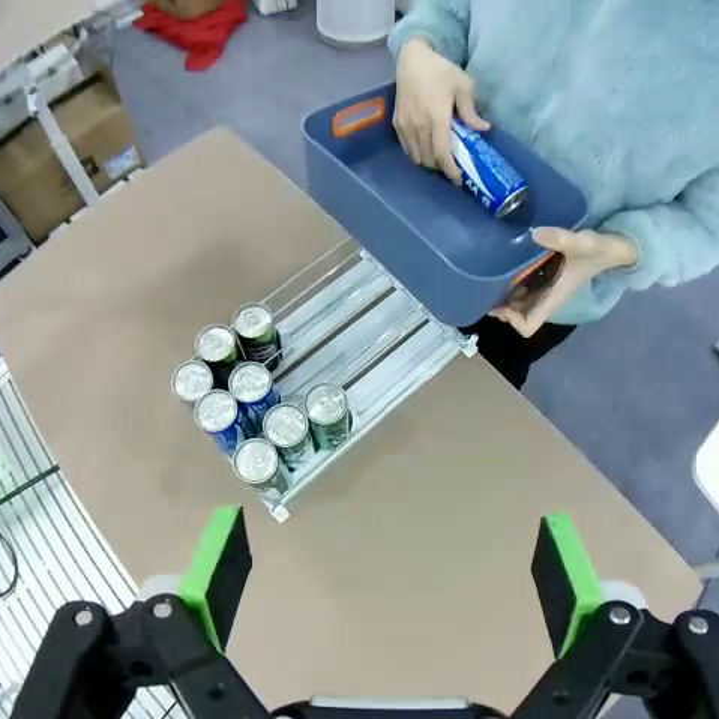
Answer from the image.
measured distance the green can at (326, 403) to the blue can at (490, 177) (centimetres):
31.8
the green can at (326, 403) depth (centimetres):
61.6
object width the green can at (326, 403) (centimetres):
4.6
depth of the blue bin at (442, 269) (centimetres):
49.9
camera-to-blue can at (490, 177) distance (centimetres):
57.7
